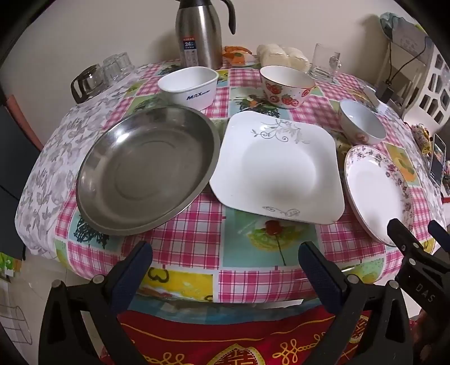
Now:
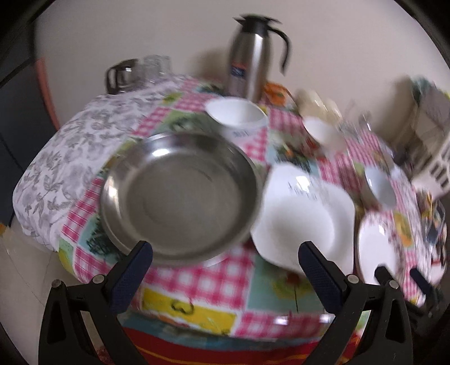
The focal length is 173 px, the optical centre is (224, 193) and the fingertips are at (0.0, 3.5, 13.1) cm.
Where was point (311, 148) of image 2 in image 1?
[275, 93]
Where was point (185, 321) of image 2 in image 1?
[166, 290]
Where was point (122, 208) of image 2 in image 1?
[97, 194]
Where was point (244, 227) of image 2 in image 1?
[203, 179]
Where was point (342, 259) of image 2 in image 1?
[329, 196]
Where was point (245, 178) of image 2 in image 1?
[202, 134]
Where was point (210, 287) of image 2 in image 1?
[181, 249]
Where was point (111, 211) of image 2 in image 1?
[87, 199]
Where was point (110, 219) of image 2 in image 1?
[86, 206]
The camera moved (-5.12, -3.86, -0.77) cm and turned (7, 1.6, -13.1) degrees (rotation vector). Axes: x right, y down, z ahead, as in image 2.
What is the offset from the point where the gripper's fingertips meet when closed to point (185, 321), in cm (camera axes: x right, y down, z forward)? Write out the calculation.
Match in image 1: (166, 290)
Lens distortion: too large to triangulate
Depth by eye ≈ 15.5 cm
Right of the camera ≈ -4.5 cm
Down from the camera ≈ 14.8 cm
From the fingertips = (right, down, depth) - fingertips = (-4.5, 14.8, 15.5) - (0.0, 3.5, 13.1) = (-4.5, 11.3, 2.4) cm
Would closing now pinch that exact spot? no
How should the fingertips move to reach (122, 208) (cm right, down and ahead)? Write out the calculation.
Match in image 1: (97, 194)
Lens distortion: too large to triangulate
Depth by eye ≈ 21.9 cm
Right of the camera ≈ -14.8 cm
Down from the camera ≈ 2.2 cm
From the fingertips = (right, down, depth) - fingertips = (-14.8, 2.2, 21.9) - (0.0, 3.5, 13.1) = (-14.8, -1.3, 8.8) cm
Would closing now pinch that exact spot? no
